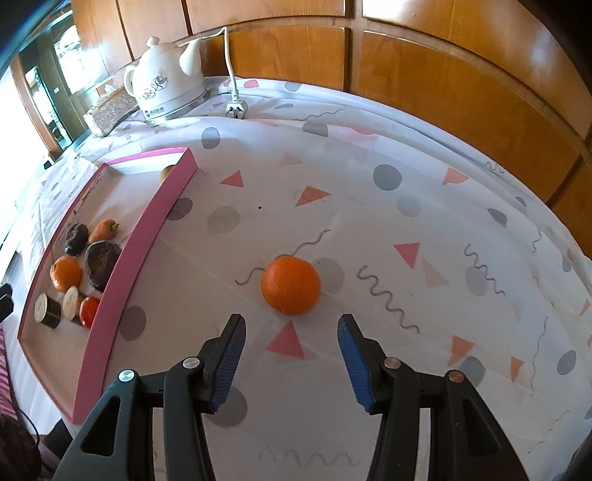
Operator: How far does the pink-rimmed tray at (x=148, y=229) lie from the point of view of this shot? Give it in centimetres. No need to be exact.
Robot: Approx. 18 centimetres.
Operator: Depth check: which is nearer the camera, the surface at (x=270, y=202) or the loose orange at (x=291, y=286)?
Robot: The loose orange at (x=291, y=286).
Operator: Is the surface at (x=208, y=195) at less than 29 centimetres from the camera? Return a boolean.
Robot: True
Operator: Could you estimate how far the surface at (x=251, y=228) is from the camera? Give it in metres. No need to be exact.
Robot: Approx. 0.20 metres.
